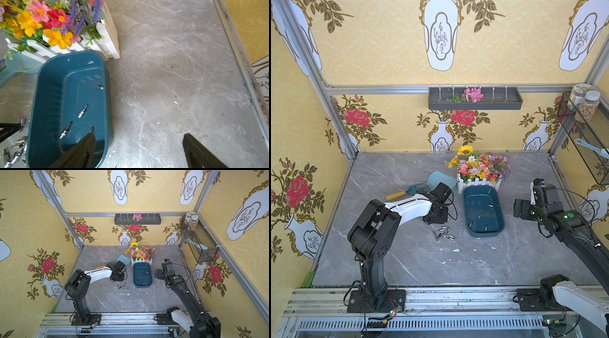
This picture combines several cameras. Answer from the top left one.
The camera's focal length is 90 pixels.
How far is the box at x=106, y=101 from my fingertips, in inches? Just the number.
Answer: 5.1
